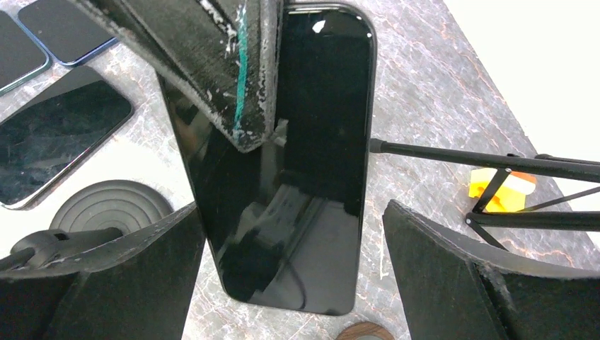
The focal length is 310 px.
Q1. State the distance between the gripper fingertips and the slim black phone at 280,194. (in m)
A1. 0.032 m.

